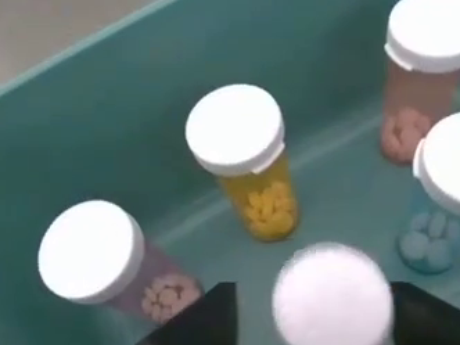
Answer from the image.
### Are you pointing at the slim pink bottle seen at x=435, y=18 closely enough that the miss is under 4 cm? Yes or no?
No.

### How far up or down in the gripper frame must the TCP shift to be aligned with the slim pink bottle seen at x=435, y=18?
Up by 6.7 cm.

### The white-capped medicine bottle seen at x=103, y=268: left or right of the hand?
Left.

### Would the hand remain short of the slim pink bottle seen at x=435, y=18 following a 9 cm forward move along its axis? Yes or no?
No.

